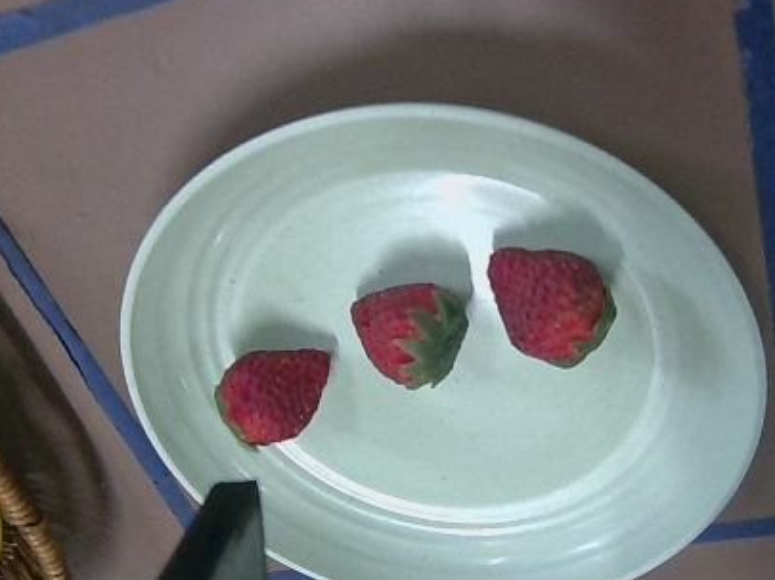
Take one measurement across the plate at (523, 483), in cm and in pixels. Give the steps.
Physical size: about 19.1 cm
Opposite edges: (123, 356), (762, 356)
Apparent size = 762 - 123 = 639 px
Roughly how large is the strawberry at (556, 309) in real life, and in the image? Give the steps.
Physical size: about 3.4 cm
Opposite edges: (537, 250), (575, 365)
Apparent size = sqrt((575 - 537)^2 + (365 - 250)^2) = 121 px
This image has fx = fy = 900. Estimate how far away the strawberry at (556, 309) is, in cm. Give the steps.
Distance from the camera = focal length * physical size / apparent size = 900 * 3.4 / 121 = 25.3 cm
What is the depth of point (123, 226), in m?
0.281
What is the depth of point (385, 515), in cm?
32.9
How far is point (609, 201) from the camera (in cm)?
23.9
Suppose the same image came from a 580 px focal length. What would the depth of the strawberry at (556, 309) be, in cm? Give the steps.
Distance from the camera = focal length * physical size / apparent size = 580 * 3.4 / 121 = 16.3 cm
